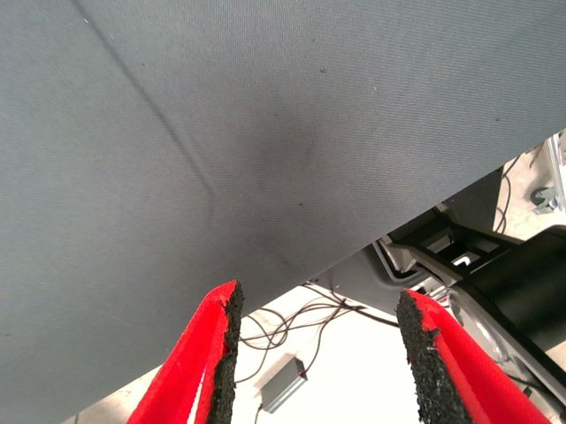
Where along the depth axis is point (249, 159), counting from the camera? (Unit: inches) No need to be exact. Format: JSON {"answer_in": 6}
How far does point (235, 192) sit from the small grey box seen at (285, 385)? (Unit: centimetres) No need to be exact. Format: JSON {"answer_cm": 127}
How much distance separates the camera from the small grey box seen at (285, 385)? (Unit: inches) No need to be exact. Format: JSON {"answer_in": 50}
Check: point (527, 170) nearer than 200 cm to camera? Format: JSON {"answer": true}
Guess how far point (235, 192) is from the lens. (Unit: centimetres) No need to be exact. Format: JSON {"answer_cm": 16}
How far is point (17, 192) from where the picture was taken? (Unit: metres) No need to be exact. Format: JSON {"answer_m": 0.14}
